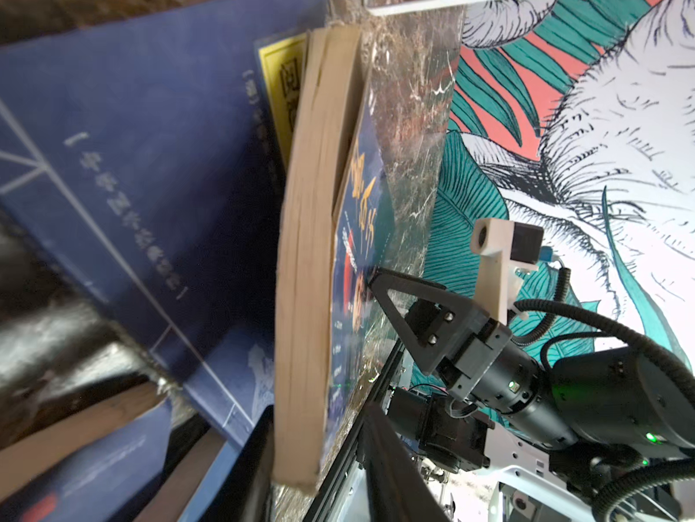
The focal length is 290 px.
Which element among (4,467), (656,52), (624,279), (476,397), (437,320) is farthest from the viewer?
(624,279)

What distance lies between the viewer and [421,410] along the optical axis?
0.47m

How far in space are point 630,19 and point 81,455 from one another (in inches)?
29.67

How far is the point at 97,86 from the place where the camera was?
59 mm

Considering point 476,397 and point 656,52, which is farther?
point 656,52

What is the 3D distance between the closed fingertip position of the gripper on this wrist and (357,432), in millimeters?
345

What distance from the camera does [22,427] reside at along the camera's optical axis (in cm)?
6.9

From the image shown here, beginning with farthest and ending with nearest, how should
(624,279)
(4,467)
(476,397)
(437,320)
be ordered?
(624,279), (476,397), (437,320), (4,467)

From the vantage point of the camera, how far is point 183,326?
0.298 feet

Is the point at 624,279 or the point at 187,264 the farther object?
the point at 624,279

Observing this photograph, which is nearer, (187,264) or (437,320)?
(187,264)

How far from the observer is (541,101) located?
54.9 centimetres

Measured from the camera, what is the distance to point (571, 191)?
573mm

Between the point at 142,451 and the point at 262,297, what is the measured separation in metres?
0.06

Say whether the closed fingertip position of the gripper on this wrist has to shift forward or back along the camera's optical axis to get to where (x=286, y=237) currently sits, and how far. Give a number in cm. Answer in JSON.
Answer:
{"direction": "back", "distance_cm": 1.7}

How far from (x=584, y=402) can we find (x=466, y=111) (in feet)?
1.74

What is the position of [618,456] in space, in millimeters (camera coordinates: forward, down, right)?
(247, 138, 203)

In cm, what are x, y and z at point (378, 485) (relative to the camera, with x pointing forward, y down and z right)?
(7.5, 5.2, 0.7)

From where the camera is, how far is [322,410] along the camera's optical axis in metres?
0.08

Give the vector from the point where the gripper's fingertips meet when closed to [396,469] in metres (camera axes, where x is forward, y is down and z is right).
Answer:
(-0.026, -0.004, 0.021)

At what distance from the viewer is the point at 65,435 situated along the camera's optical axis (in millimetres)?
72

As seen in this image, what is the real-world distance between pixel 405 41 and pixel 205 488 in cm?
33.1

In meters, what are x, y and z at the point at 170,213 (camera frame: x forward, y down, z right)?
(0.081, -0.013, -0.052)

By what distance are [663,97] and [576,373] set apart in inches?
20.08

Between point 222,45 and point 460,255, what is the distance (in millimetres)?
673

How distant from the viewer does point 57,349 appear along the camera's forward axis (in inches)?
2.86

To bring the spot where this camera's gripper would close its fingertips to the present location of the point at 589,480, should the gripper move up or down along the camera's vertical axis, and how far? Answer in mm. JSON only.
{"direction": "down", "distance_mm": 117}
